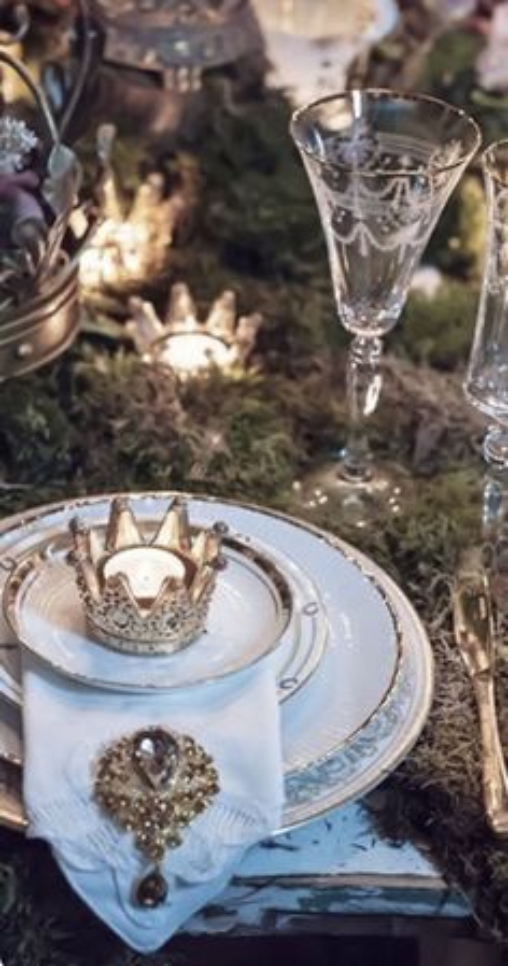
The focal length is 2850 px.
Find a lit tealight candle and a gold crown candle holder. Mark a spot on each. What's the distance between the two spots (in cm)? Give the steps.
Lit tealight candle: at (145, 569), depth: about 122.4 cm
Gold crown candle holder: at (134, 226), depth: about 152.9 cm
Offset across the image: about 17.6 cm
Depth offset = 152.9 - 122.4 = 30.5 cm
Total distance = sqrt(offset across the image^2 + depth offset^2) = sqrt(17.6^2 + 30.5^2) = 35.2 cm
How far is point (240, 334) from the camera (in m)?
1.48
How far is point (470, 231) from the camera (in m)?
1.58
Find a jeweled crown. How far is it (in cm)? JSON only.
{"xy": [145, 579], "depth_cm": 121.9}
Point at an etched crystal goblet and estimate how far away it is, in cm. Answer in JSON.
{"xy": [373, 250], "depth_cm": 132.7}
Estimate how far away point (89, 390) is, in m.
1.43
